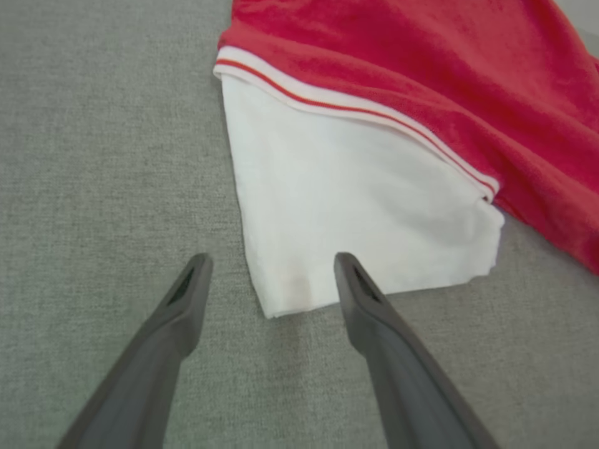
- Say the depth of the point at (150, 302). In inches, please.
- 4.1 in
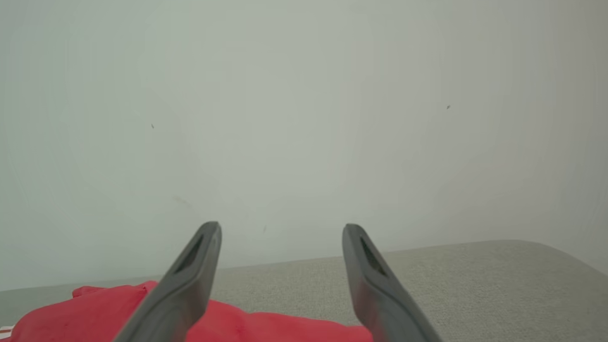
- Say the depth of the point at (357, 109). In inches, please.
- 22.5 in
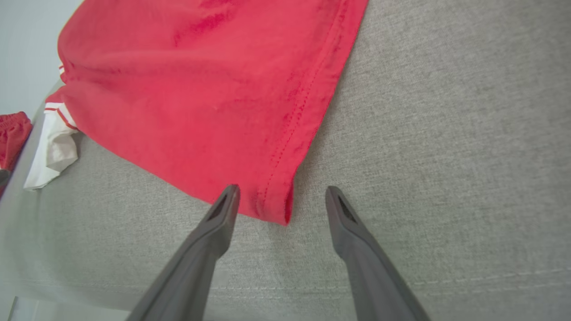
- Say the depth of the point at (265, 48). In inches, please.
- 5.4 in
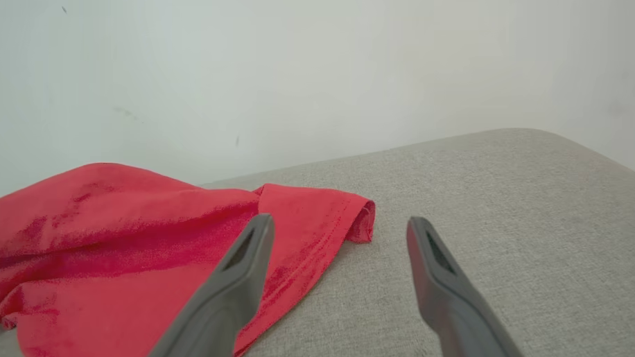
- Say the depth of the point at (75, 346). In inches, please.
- 8.4 in
